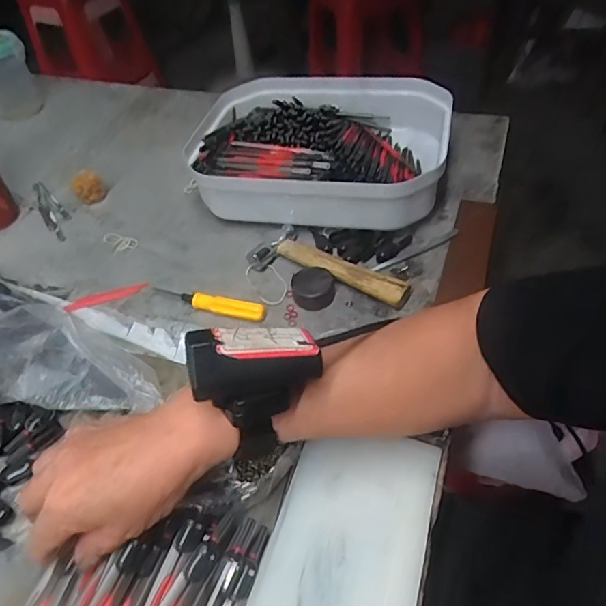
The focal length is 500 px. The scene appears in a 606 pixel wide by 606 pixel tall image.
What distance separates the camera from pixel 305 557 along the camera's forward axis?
11.80 inches

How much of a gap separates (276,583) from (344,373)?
0.129 meters

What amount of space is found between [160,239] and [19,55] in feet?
1.351

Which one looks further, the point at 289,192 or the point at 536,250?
the point at 536,250

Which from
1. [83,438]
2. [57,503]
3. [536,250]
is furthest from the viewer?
[536,250]

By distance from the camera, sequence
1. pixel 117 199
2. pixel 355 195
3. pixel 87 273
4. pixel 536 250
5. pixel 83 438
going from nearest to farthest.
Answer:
1. pixel 83 438
2. pixel 355 195
3. pixel 87 273
4. pixel 117 199
5. pixel 536 250

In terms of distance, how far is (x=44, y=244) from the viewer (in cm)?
55.9

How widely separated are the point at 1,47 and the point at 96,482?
70.2cm

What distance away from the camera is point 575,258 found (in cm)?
155.2

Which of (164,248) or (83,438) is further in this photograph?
(164,248)

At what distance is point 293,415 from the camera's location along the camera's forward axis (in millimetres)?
283

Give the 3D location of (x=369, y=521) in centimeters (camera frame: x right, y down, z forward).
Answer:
(4.2, 13.8, 31.3)

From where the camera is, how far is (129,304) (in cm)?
48.2

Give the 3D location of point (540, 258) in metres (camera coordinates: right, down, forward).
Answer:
(0.750, -0.141, 1.567)

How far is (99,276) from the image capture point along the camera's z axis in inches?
20.36

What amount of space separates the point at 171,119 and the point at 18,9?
71.49 inches

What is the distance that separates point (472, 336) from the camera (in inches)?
11.51

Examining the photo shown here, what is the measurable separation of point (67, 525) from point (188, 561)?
0.239 ft

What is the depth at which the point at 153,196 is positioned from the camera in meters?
0.612

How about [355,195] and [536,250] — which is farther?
[536,250]

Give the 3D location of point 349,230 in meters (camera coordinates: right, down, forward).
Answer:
(0.048, -0.075, 0.515)

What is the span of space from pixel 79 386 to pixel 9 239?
280 mm

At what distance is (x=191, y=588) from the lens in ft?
0.940
